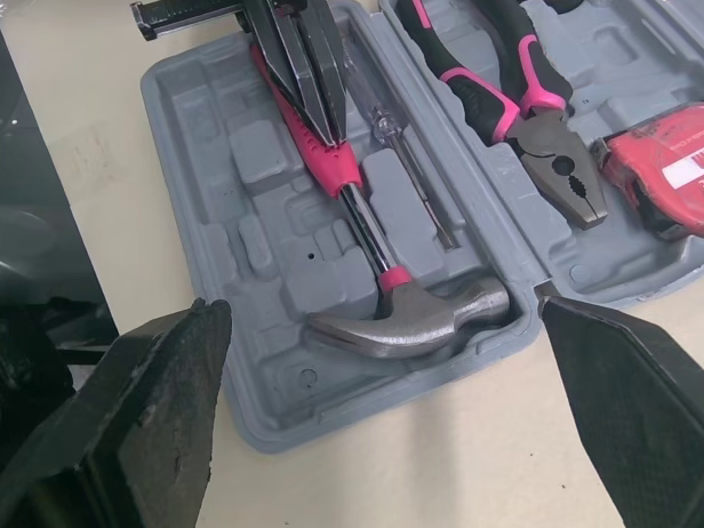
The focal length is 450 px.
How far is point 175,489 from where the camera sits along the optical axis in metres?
0.066

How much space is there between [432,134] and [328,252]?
69 mm

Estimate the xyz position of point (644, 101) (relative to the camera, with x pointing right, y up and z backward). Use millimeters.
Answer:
(131, 73, -198)

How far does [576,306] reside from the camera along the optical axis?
89 mm

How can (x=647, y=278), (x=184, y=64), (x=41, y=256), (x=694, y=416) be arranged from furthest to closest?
1. (x=41, y=256)
2. (x=184, y=64)
3. (x=647, y=278)
4. (x=694, y=416)

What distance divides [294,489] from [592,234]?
16.6 cm

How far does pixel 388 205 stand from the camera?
0.627 feet

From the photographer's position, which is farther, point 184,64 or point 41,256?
point 41,256

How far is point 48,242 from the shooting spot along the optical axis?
0.376 m

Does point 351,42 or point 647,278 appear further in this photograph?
point 351,42

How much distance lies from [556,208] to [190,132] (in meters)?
0.176

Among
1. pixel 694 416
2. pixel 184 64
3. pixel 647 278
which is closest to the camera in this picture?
pixel 694 416

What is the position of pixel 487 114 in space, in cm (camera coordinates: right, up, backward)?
(6.0, 6.7, -20.0)

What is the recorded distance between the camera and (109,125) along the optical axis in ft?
0.841

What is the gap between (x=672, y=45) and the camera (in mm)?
210

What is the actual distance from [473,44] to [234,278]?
16.9 cm

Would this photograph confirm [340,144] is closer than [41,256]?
Yes

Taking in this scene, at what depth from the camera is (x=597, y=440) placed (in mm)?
79

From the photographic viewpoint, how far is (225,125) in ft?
0.734

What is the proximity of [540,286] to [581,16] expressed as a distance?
15.6cm

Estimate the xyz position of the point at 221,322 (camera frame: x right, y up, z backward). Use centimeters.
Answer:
(-2.8, -1.3, -9.7)

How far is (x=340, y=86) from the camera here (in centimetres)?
18.8

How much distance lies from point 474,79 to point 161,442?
20.0 cm
